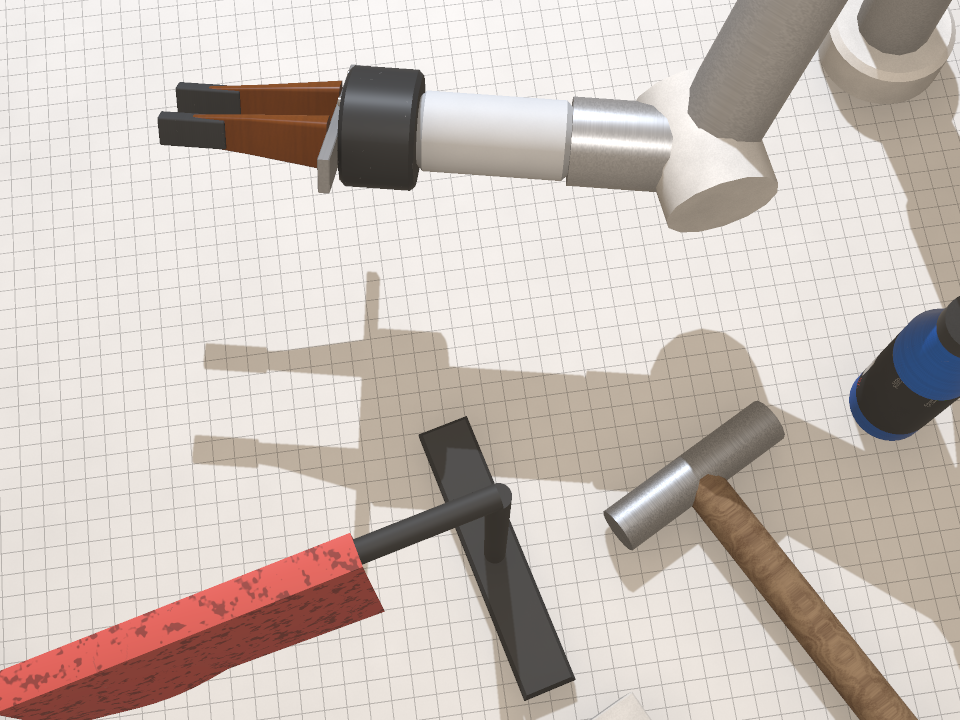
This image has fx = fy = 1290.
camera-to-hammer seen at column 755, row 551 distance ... 707 mm
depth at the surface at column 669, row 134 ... 653 mm
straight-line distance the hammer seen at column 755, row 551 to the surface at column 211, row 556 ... 304 mm
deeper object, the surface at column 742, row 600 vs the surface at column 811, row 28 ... The surface at column 742, row 600
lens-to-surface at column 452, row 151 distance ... 661 mm
